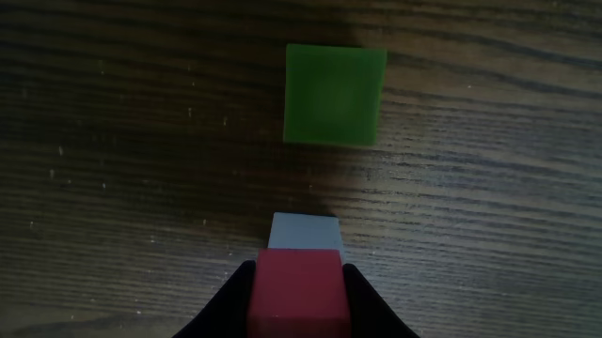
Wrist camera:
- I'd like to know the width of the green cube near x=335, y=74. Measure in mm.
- 26 millimetres.
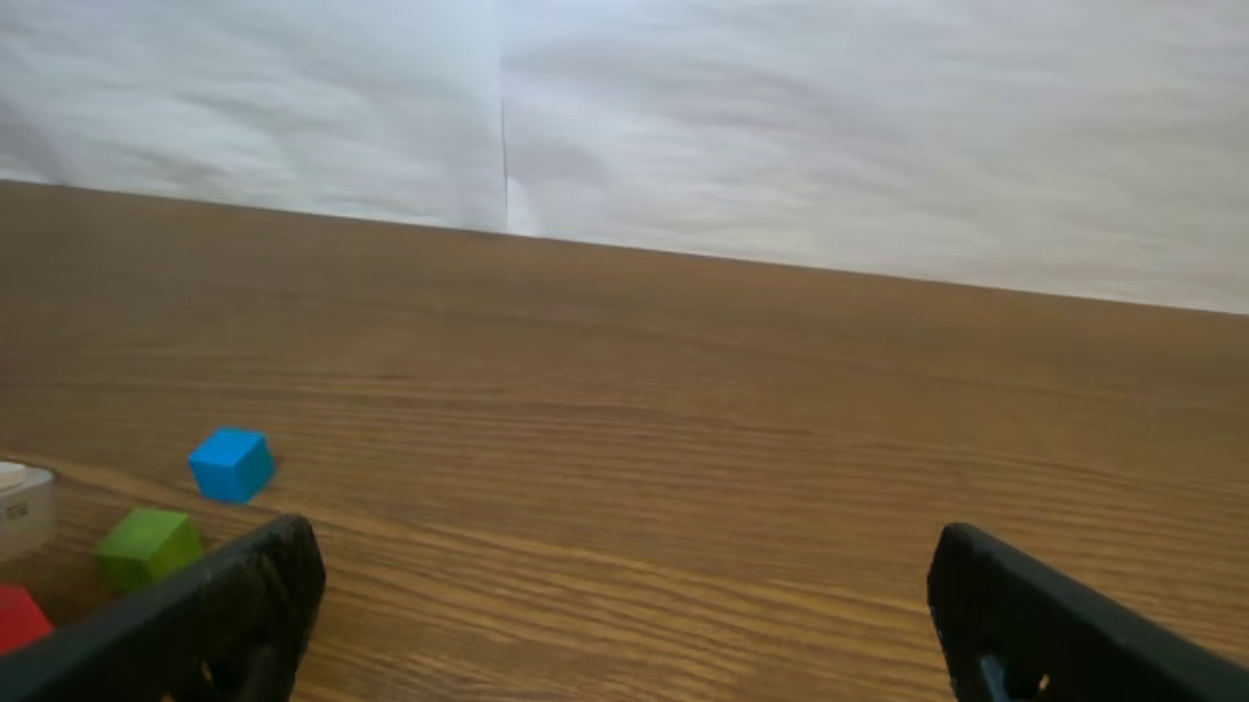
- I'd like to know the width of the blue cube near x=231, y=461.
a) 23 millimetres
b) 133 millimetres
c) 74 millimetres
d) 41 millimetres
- d
